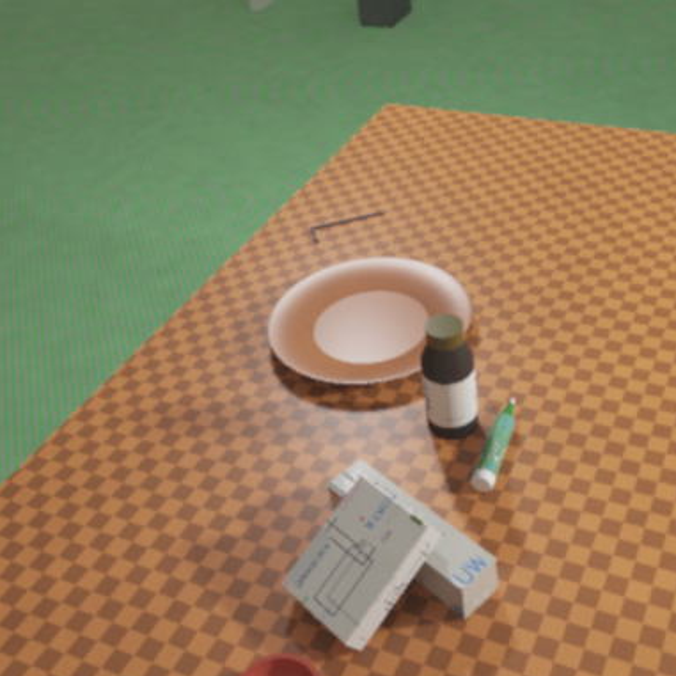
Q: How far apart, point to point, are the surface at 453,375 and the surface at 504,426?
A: about 2.6 inches
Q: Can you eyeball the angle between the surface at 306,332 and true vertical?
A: about 69 degrees
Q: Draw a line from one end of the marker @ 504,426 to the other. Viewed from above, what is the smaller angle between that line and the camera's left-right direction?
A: about 67 degrees
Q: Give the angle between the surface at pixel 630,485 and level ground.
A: about 0 degrees
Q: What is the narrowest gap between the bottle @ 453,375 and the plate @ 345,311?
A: about 1.4 inches
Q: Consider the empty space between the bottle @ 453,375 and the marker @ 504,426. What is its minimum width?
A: about 0.6 inches
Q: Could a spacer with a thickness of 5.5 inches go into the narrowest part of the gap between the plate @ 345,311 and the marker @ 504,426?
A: no
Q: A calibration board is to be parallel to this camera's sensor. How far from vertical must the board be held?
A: about 38 degrees
